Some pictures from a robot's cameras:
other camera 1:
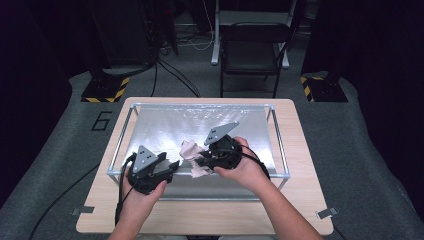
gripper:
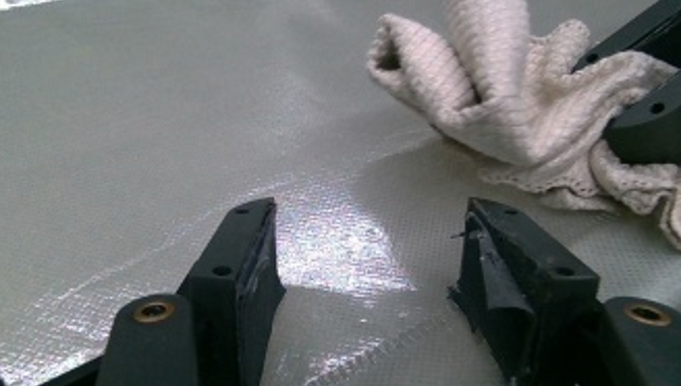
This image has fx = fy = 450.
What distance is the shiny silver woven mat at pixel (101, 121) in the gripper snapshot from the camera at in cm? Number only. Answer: 17.8
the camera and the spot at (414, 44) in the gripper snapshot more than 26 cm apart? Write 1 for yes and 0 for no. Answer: 0
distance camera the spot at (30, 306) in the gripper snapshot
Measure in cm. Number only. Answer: 10.4
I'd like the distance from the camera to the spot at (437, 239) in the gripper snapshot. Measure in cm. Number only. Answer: 13.8
